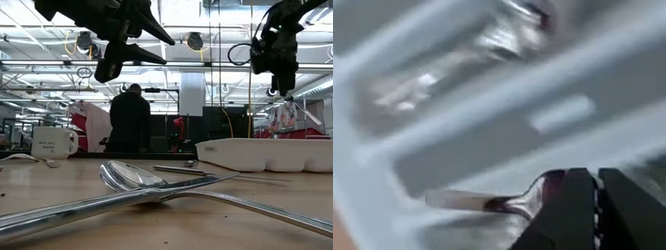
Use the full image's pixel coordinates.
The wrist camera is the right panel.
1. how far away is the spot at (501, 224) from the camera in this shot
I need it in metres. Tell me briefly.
The spot at (501, 224) is at a depth of 0.318 metres.
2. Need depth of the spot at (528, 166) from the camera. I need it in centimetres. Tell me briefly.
From the lens, the spot at (528, 166) is about 31.0 centimetres away.
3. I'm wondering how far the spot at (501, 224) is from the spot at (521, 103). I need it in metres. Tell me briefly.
The spot at (521, 103) and the spot at (501, 224) are 0.084 metres apart.
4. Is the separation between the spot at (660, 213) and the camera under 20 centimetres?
Yes.
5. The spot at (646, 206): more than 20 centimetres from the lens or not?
No.
